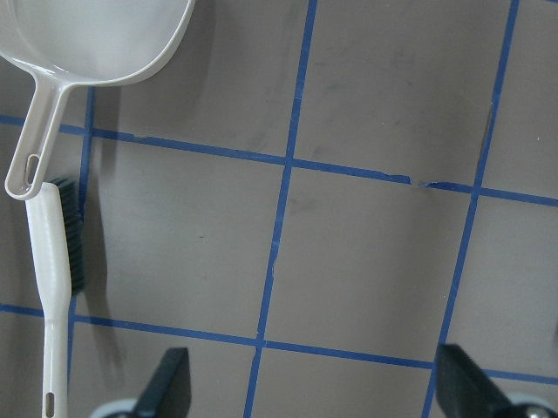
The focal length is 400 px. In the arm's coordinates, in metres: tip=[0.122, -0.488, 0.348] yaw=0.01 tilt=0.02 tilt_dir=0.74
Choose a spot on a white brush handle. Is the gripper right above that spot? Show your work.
White brush handle: at (45, 217)
Where the gripper would land: (287, 233)
Offset right in the image: about -0.266 m
Offset up in the image: about 0.032 m
Image right, in the arm's axes = (cos(yaw), sin(yaw)) = (cos(0.01), sin(0.01)) = (1.000, 0.010)
Image up, in the arm's axes = (-sin(yaw), cos(yaw)) = (-0.010, 1.000)
Move = offset right * image right + offset up * image up = -0.266 * (1.000, 0.010) + 0.032 * (-0.010, 1.000) = (-0.266, 0.029) m
Goal = tip + move = (0.122, -0.488) + (-0.266, 0.029) = (-0.144, -0.459) m
Length of the move = sqrt((-0.266)^2 + 0.029^2) = 0.268 m
Lined up (within 0.02 m)? 0.268 >= 0.02, so no
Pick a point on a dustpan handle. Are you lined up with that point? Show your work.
Dustpan handle: at (30, 161)
Where the gripper would land: (287, 233)
Offset right in the image: about -0.259 m
Offset up in the image: about 0.092 m
Image right, in the arm's axes = (cos(yaw), sin(yaw)) = (cos(0.01), sin(0.01)) = (1.000, 0.010)
Image up, in the arm's axes = (-sin(yaw), cos(yaw)) = (-0.010, 1.000)
Move = offset right * image right + offset up * image up = -0.259 * (1.000, 0.010) + 0.092 * (-0.010, 1.000) = (-0.260, 0.089) m
Goal = tip + move = (0.122, -0.488) + (-0.260, 0.089) = (-0.138, -0.399) m
Length of the move = sqrt((-0.260)^2 + 0.089^2) = 0.275 m
Lined up (within 0.02 m)? 0.275 >= 0.02, so no
